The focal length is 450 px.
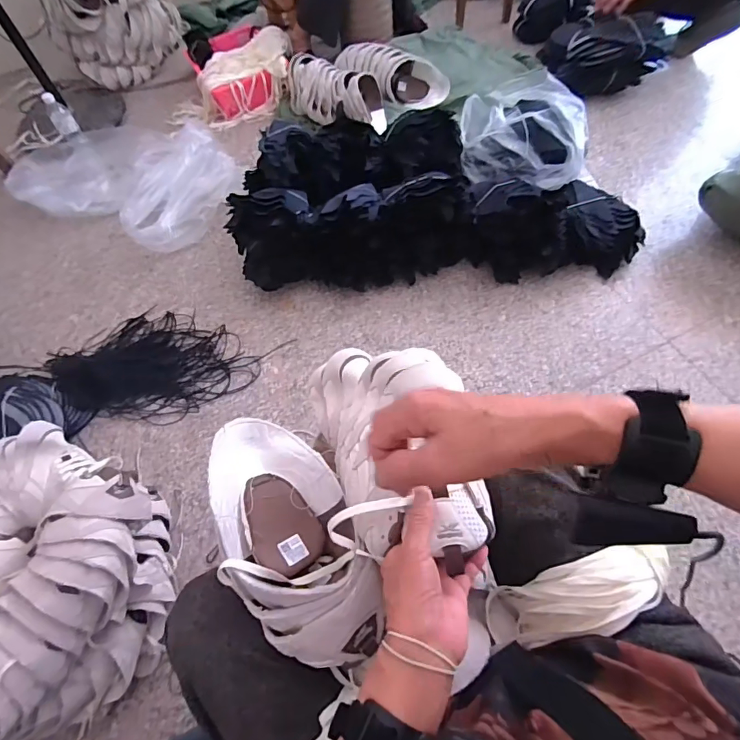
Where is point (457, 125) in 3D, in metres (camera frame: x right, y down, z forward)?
(0.249, -0.696, 1.267)

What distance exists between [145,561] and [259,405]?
388mm

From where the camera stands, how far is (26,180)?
142.9 cm

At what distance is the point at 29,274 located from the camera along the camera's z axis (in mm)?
1293

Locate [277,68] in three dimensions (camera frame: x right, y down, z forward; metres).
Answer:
(-0.324, -1.059, 1.567)

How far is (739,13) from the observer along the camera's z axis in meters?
1.574

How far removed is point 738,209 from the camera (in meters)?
1.102

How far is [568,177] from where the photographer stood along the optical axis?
1203 mm

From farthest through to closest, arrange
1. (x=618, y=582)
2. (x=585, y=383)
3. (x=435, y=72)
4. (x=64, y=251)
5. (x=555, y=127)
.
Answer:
(x=435, y=72), (x=64, y=251), (x=555, y=127), (x=585, y=383), (x=618, y=582)

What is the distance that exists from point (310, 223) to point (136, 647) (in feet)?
3.058

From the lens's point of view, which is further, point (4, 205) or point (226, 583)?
point (4, 205)

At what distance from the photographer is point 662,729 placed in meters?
0.303

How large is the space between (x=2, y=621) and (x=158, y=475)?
14.34 inches

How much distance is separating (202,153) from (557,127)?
102.9 centimetres

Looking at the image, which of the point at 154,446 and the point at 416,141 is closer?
the point at 154,446

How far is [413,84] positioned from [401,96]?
5.6 cm

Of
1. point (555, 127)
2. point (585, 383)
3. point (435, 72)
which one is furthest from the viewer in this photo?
point (435, 72)

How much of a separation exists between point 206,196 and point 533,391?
109.0 centimetres

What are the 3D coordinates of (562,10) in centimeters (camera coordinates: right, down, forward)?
(72.9, -136.1, 168.8)

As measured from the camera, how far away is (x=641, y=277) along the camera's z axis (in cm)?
117.4

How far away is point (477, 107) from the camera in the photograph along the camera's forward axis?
127.4cm

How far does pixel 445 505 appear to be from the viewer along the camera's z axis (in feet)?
1.304

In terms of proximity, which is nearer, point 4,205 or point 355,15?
point 4,205
